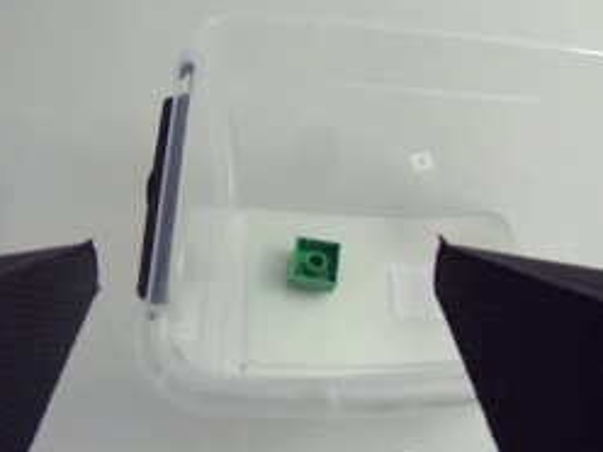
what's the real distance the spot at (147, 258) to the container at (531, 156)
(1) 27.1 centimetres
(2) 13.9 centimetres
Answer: 1
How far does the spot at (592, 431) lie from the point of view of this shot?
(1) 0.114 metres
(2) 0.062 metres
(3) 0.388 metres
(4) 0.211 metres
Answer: 2
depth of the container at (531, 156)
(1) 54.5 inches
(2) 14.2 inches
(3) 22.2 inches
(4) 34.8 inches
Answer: 2
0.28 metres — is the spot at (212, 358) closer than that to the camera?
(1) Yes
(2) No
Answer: 2
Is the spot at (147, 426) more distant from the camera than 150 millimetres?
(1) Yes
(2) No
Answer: 1
